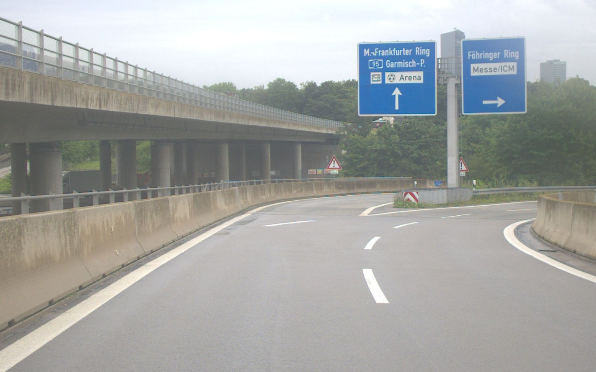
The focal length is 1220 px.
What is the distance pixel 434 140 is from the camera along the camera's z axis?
233 feet

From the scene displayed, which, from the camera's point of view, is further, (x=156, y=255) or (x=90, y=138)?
(x=90, y=138)

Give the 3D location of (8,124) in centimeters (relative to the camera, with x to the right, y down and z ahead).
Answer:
(-918, -195, 3875)

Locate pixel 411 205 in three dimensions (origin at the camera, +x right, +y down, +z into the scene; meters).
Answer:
(5.80, 1.01, 62.67)

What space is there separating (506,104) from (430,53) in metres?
5.36

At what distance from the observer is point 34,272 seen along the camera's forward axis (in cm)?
1306

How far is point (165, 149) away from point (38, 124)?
3647 cm

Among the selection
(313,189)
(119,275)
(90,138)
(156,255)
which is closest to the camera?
(119,275)

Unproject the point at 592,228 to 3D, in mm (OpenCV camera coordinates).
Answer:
(6067, 864, 25275)

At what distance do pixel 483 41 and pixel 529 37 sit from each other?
8.56ft

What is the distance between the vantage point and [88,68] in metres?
34.8

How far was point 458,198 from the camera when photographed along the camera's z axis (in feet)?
218

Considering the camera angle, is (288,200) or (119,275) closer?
(119,275)

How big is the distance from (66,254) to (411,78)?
58.1m

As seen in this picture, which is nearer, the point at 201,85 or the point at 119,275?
the point at 119,275

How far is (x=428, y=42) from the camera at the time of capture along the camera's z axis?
7133 cm

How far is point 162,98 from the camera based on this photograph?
4847 centimetres

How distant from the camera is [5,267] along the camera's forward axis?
11765mm

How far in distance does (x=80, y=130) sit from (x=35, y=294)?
125 feet

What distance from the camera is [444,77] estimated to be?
71162 mm

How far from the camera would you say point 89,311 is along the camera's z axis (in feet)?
45.4

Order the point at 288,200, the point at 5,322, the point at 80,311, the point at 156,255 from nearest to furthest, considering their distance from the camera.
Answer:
1. the point at 5,322
2. the point at 80,311
3. the point at 156,255
4. the point at 288,200

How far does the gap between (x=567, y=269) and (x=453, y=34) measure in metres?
50.4
